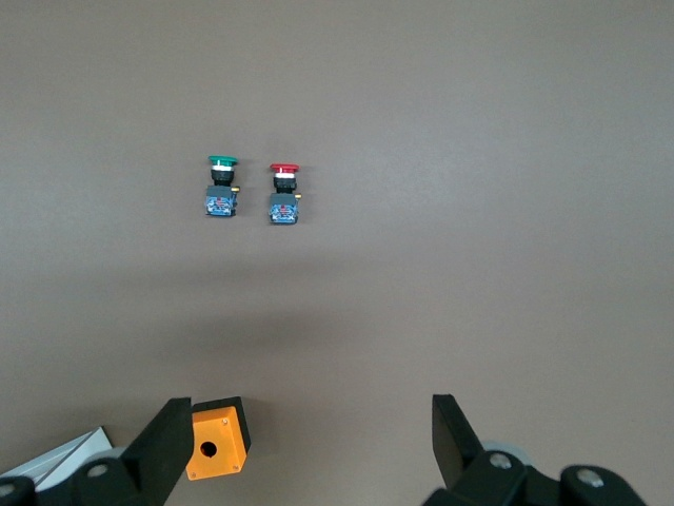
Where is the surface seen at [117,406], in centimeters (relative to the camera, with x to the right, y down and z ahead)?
(-32.8, 22.4, 59.7)

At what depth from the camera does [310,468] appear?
605mm

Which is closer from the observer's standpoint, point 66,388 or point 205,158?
point 205,158

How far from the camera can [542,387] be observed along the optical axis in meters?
0.586

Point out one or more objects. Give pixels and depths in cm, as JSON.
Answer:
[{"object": "orange box", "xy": [218, 436], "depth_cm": 53.5}]

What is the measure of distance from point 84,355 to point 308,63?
52.1cm

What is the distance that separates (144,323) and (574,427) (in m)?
0.643

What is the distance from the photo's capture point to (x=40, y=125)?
0.553 metres

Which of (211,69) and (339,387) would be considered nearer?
(211,69)

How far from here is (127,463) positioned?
0.370ft

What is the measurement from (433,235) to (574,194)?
20.0 centimetres

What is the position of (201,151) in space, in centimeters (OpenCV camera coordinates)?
(-18.8, -14.1, 55.4)

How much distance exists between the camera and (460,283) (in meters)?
0.570

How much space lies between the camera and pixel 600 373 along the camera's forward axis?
582mm

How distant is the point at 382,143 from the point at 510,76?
0.624ft

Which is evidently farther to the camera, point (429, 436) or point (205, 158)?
point (429, 436)

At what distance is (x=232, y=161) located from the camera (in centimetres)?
53.6

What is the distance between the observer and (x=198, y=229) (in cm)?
56.6
